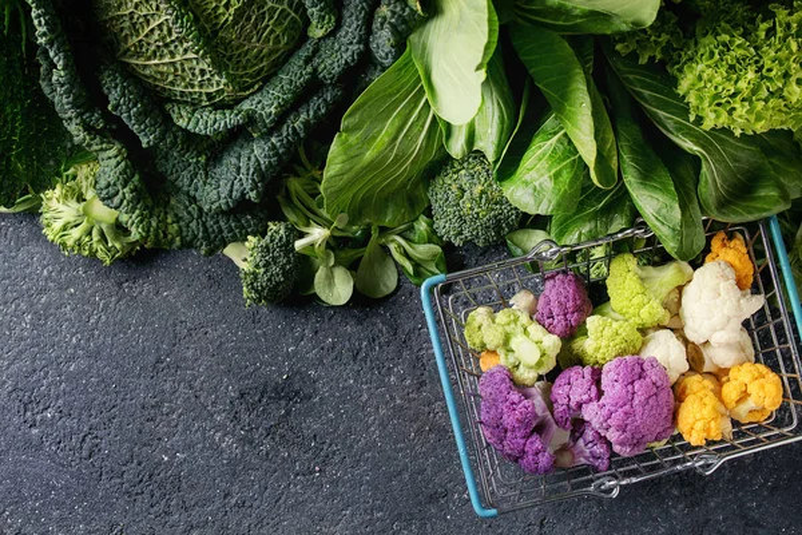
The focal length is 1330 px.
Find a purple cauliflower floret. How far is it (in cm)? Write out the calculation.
Pixel: (519, 420)
Edge pixels: (487, 371), (550, 471)
Apparent size = sqrt((550 - 487)**2 + (471 - 371)**2) = 118 px
Actual size ~ 7.3 cm
Depth = focal length * actual size / apparent size = 1330 * 7.3 / 118 = 82.3 cm
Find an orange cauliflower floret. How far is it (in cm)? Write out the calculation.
Pixel: (701, 409)
Edge pixels: (690, 375), (710, 439)
Apparent size = sqrt((710 - 690)**2 + (439 - 375)**2) = 67 px
Actual size ~ 4.1 cm
Depth = focal length * actual size / apparent size = 1330 * 4.1 / 67 = 81.4 cm
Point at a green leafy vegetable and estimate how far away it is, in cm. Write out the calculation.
Pixel: (655, 183)
Edge pixels: (610, 79), (691, 257)
Apparent size = sqrt((691 - 610)**2 + (257 - 79)**2) = 196 px
Actual size ~ 11.5 cm
Depth = focal length * actual size / apparent size = 1330 * 11.5 / 196 = 78.0 cm
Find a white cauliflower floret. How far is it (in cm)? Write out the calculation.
Pixel: (715, 305)
Edge pixels: (710, 341), (723, 261)
Apparent size = sqrt((723 - 710)**2 + (341 - 261)**2) = 81 px
Actual size ~ 5.0 cm
Depth = focal length * actual size / apparent size = 1330 * 5.0 / 81 = 82.1 cm
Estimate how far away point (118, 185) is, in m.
0.852
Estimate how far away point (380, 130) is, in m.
0.807
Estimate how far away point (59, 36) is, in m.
0.793
